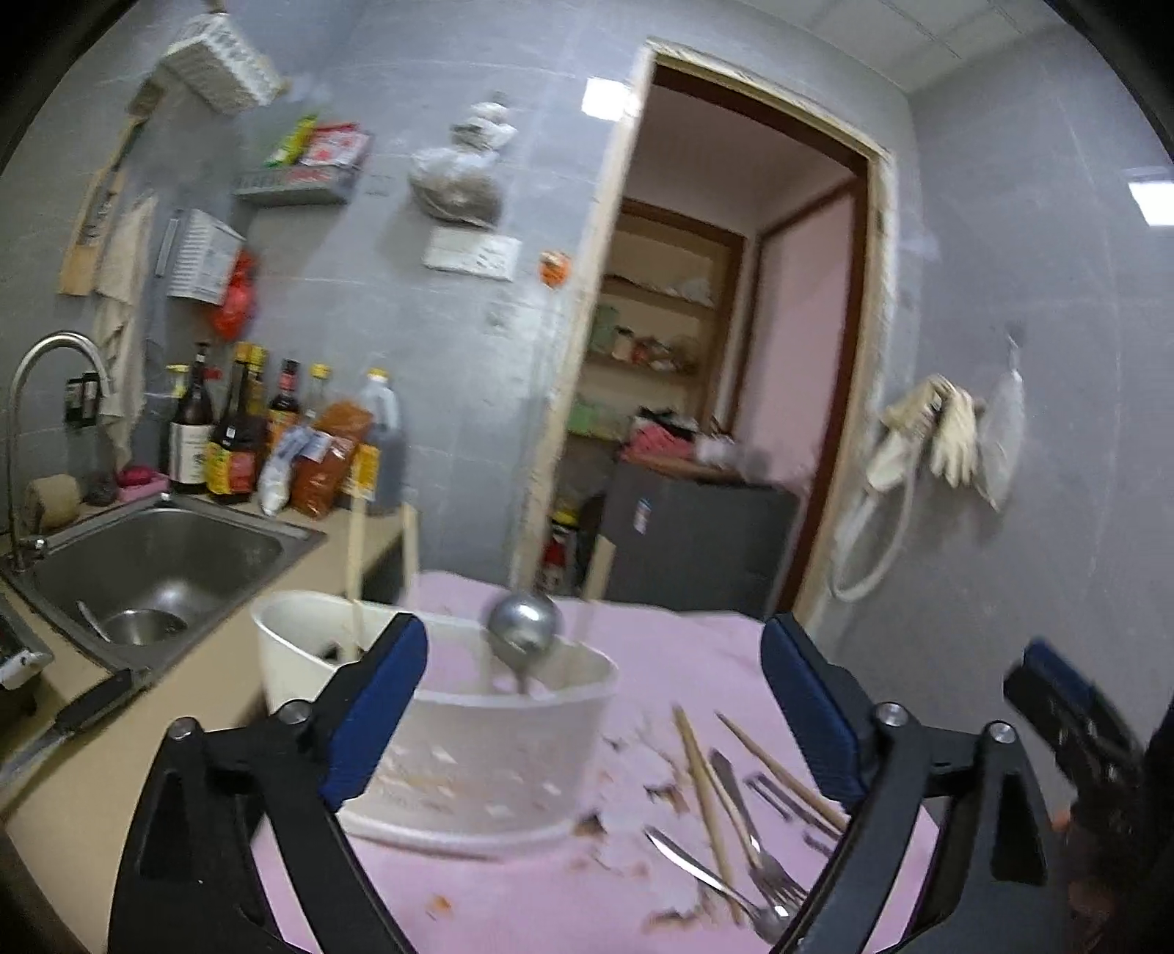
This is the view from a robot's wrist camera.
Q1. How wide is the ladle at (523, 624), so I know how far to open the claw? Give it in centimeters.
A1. 4.0 centimeters

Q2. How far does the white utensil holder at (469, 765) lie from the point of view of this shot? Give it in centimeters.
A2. 17.6 centimeters

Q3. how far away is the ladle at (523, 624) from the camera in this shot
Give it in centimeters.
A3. 23.9 centimeters

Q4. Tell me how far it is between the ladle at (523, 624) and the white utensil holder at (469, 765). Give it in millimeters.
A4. 85 millimeters

